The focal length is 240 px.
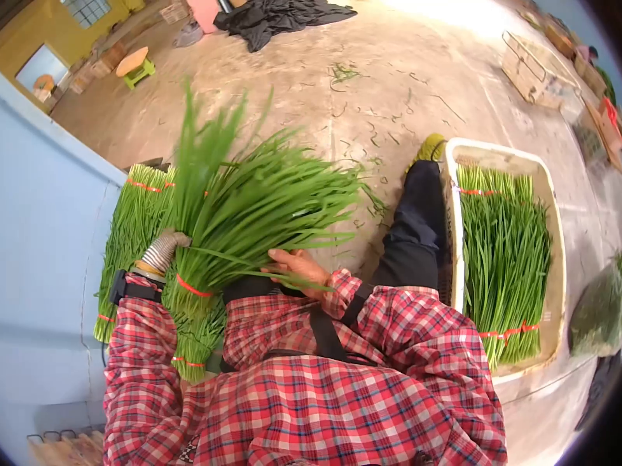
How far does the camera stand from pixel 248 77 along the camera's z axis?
4.088ft

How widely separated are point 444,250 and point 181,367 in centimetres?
99.6

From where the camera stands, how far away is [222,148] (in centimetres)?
39.8

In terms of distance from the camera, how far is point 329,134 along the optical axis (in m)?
1.034

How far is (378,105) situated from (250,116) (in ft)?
2.244

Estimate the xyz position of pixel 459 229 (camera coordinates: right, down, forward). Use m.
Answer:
(0.360, -0.004, 0.496)

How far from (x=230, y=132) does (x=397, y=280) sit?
468 mm

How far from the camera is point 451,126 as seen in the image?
0.982 m

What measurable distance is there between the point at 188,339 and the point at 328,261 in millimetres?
623

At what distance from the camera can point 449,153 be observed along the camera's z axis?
0.552m

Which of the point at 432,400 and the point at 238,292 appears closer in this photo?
the point at 432,400

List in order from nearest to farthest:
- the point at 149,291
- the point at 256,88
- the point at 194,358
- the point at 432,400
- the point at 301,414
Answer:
the point at 432,400 → the point at 301,414 → the point at 149,291 → the point at 194,358 → the point at 256,88

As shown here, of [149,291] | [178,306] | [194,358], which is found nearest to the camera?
[149,291]

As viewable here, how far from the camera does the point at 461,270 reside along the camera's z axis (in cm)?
46.8

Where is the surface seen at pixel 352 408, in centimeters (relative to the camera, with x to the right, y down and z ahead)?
(4.4, 16.5, 17.7)

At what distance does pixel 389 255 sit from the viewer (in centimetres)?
56.7

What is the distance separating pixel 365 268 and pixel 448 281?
34.3 cm

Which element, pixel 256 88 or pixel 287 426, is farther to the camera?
pixel 256 88

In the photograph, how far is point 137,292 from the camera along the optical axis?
0.314 meters

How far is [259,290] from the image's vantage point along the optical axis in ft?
1.487

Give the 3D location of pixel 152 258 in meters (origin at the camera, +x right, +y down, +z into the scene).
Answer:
(-0.272, 0.047, 0.346)

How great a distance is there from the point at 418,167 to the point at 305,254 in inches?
22.82

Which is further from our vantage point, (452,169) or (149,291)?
(452,169)
